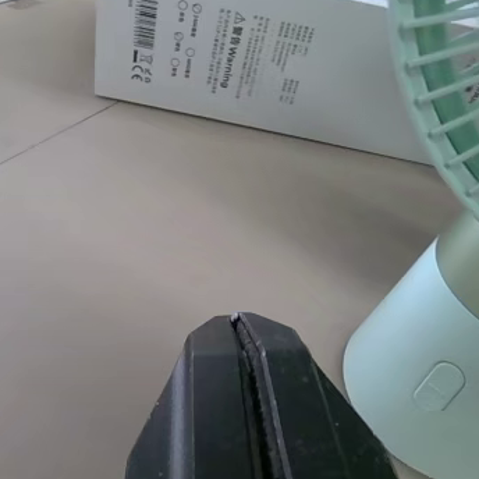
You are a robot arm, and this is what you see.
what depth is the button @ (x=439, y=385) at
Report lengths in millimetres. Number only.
180
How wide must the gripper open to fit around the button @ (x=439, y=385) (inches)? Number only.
0.4
